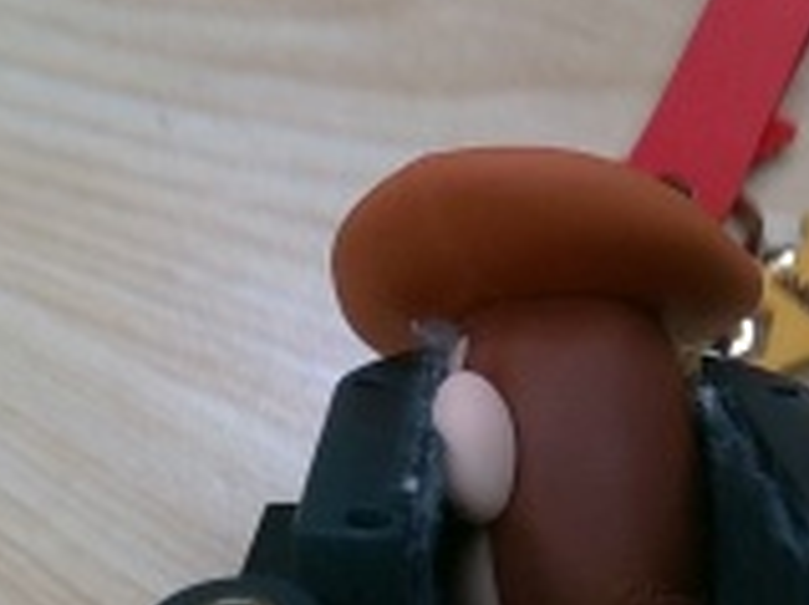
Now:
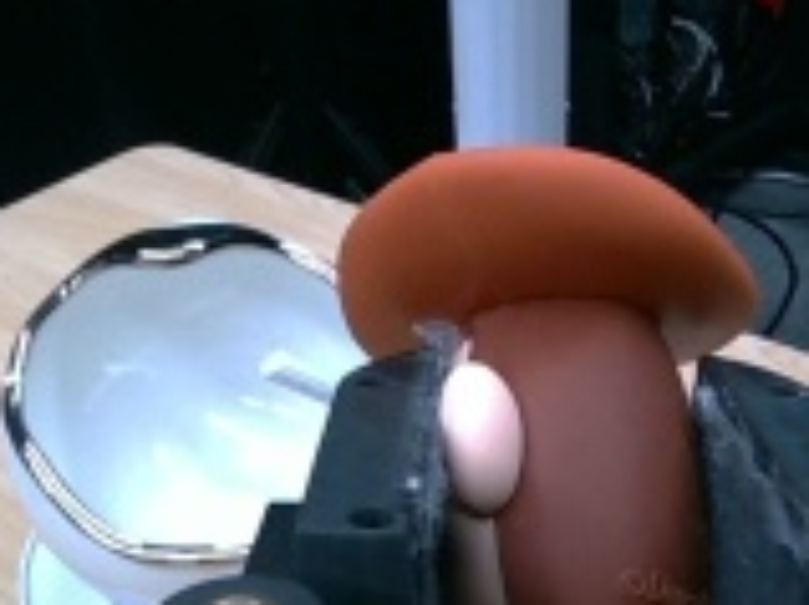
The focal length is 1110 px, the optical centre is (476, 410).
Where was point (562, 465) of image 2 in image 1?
moved
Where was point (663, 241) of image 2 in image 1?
moved
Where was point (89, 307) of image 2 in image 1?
out of view
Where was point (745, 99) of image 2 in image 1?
out of view
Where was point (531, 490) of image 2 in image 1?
moved
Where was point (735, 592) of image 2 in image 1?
on the gripper
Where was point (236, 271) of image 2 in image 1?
out of view
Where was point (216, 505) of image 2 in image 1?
out of view
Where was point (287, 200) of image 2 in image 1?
out of view
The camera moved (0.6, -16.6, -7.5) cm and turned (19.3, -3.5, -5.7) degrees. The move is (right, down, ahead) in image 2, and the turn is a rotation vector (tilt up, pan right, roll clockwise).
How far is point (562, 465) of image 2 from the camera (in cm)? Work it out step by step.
In image 1: it moved, so can't triangulate
Depth ≈ 9.3 cm
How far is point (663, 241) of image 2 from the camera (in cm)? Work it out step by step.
In image 1: it moved, so can't triangulate
Depth ≈ 9.8 cm
